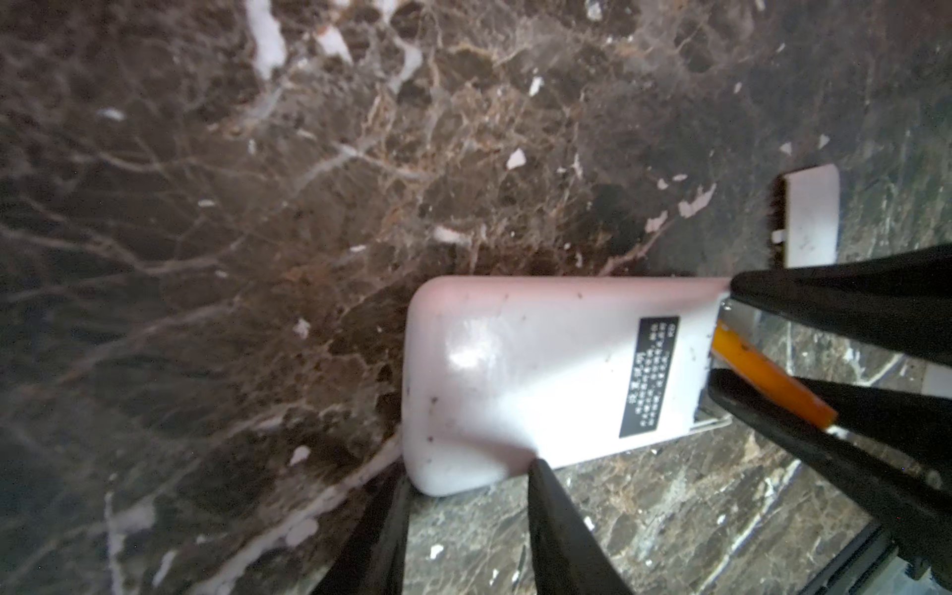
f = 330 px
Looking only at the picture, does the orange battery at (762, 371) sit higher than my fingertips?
yes
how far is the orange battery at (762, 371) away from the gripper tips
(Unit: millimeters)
105 mm
